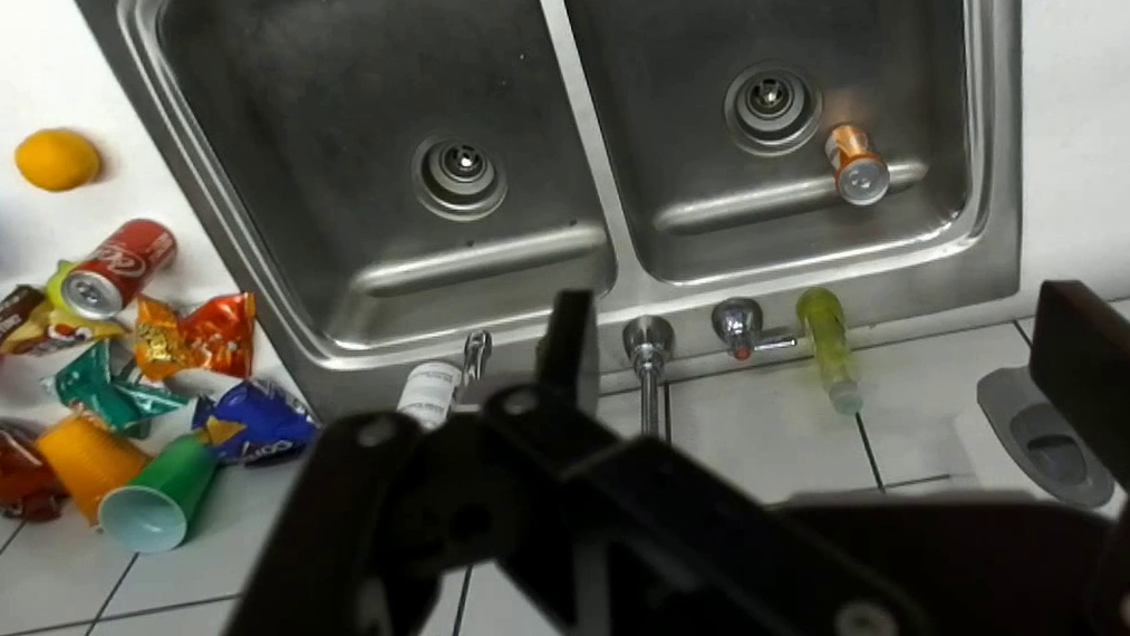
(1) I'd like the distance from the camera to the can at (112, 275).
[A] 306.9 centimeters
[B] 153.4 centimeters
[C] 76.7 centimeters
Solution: [C]
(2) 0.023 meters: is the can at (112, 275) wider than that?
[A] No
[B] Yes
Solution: [B]
